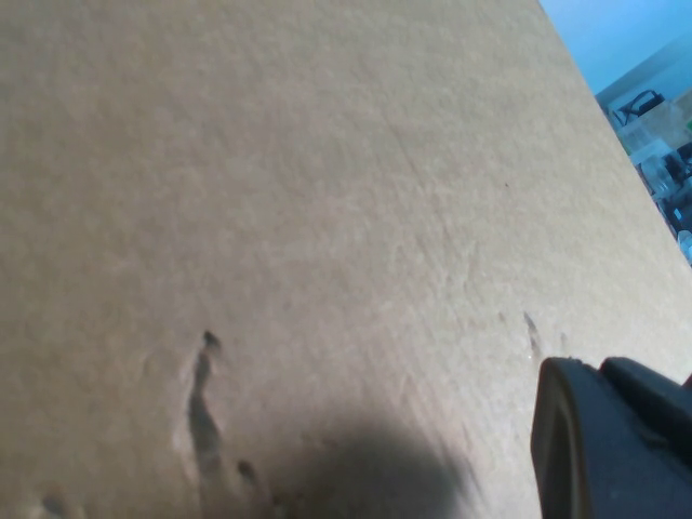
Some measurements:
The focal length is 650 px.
> Estimate the camera's range to the surface at (316, 444). In inches, please.
The camera is 4.4 in from the surface at (316, 444).
> Estimate the camera's range to the surface at (226, 236). In inches, please.
The camera is 4.7 in from the surface at (226, 236).
> Estimate the camera's range to the surface at (554, 164). In inches, please.
The camera is 8.8 in from the surface at (554, 164).
> Estimate the camera's range to the surface at (649, 376). In inches, please.
The camera is 4.1 in from the surface at (649, 376).
> Estimate the camera's range to the surface at (90, 242). In inches, please.
The camera is 4.0 in from the surface at (90, 242).
